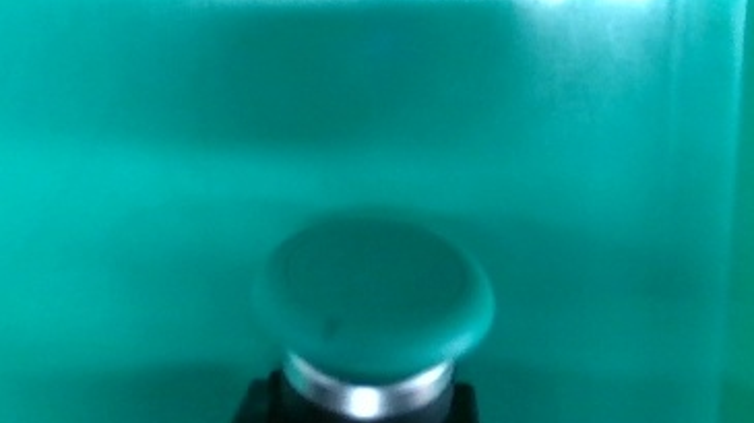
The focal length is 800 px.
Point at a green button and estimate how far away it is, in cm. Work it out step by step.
Location: (368, 296)
Edge pixels: (255, 300), (492, 300)
Apparent span = 492 - 255 = 237 px
Real span ≈ 3.9 cm
Depth = focal length * real span / apparent span = 800 * 3.9 / 237 = 13.2 cm
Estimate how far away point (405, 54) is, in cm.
15.6
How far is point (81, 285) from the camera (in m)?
0.163
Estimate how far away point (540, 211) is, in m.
0.161
